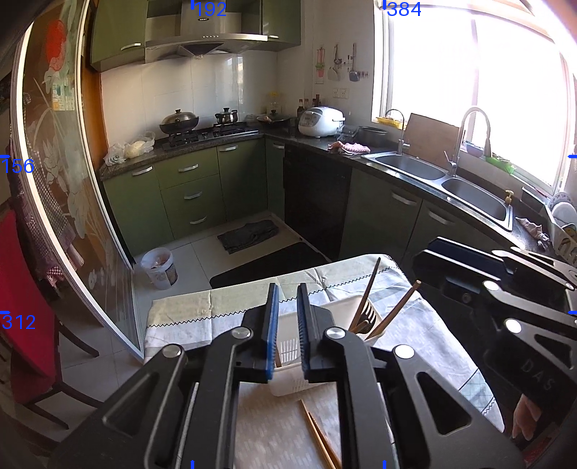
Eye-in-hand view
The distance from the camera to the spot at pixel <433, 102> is 1020 mm.
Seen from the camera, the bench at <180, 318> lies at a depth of 398 mm.
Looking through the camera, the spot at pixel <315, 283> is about 480 mm away.
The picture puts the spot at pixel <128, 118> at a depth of 1330 mm.
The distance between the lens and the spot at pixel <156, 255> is 1376 mm.
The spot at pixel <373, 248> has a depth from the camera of 1104 mm.
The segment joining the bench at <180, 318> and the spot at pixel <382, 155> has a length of 1213 mm.
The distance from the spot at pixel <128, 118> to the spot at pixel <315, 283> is 1991 mm.
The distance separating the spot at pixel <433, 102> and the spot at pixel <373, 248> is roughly 1071 mm.
